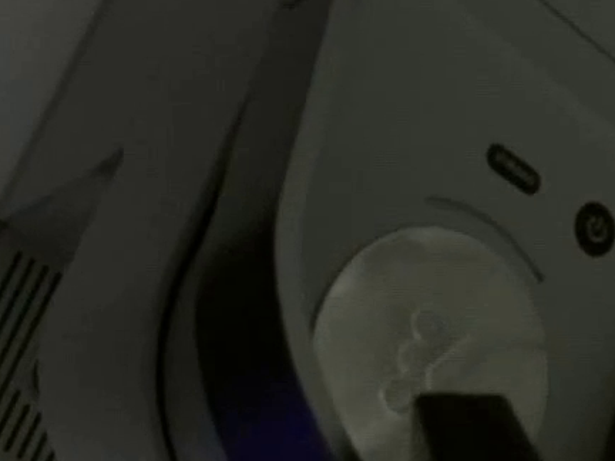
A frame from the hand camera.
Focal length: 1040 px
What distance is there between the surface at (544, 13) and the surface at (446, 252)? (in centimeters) About 6.6 centimeters.
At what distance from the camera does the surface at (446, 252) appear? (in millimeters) It's roughly 221 millimeters from the lens.
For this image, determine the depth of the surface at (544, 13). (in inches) Close to 9.8 inches.
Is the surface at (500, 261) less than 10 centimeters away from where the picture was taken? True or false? false
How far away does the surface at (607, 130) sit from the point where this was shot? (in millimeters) I'd say 251 millimeters.
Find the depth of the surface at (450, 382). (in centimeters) Somewhere near 21.4 centimeters.
